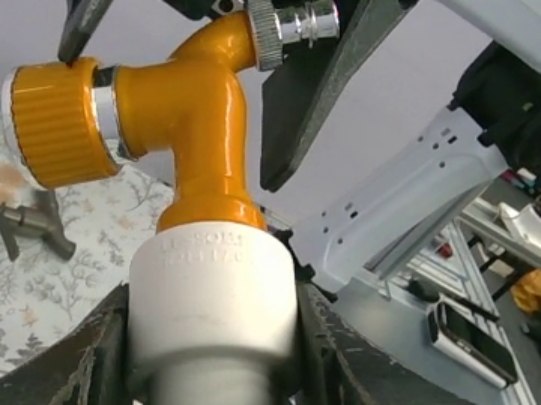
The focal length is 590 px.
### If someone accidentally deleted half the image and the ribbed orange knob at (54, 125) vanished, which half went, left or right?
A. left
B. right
A.

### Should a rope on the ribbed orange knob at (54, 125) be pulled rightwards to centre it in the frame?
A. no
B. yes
B.

